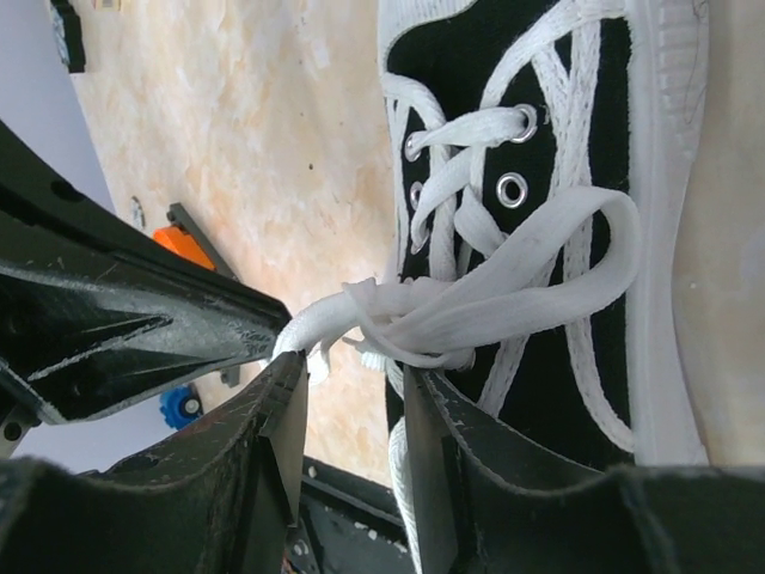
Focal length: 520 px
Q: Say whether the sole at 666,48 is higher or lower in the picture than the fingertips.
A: higher
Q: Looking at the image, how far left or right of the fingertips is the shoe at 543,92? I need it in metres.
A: right by 0.043 m
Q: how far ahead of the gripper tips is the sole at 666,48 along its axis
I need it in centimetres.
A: about 3.2 cm
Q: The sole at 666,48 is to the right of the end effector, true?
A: yes
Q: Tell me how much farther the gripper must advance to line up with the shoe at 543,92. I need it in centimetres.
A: about 2.5 cm
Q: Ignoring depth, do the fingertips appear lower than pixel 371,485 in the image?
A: no
